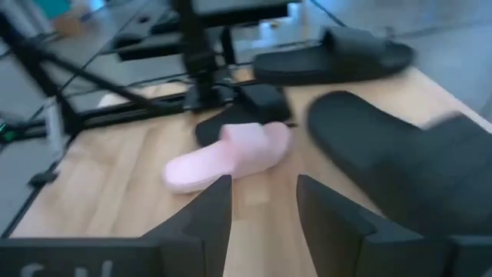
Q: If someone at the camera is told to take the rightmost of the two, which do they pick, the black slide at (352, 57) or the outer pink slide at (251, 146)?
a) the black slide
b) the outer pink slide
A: a
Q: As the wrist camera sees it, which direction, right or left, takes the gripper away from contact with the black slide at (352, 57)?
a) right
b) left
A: b
